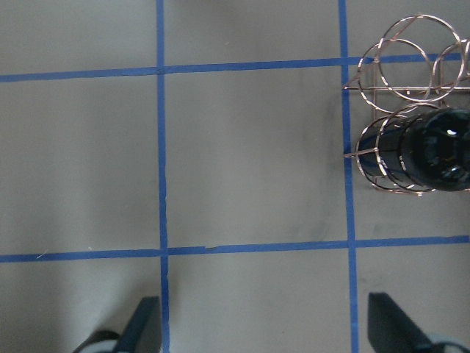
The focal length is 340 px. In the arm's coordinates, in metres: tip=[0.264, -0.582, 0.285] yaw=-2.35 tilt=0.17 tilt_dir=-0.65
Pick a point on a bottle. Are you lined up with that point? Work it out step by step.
Bottle: pixel (423, 147)
Going straight down, the gripper lands at: (252, 238)
Gap right in the image: about 0.137 m
Gap up in the image: about 0.089 m
Image right, in the arm's axes = (cos(yaw), sin(yaw)) = (cos(-2.35), sin(-2.35)) = (-0.703, -0.711)
Image up, in the arm's axes = (-sin(yaw), cos(yaw)) = (0.711, -0.703)
Move = gap right * image right + gap up * image up = 0.137 * (-0.703, -0.711) + 0.089 * (0.711, -0.703) = (-0.033, -0.160) m
Goal = tip + move = (0.264, -0.582) + (-0.033, -0.160) = (0.231, -0.742) m
Length of the move = sqrt((-0.033)^2 + (-0.160)^2) = 0.163 m
Lined up (within 0.02 m)? 0.163 >= 0.02, so no
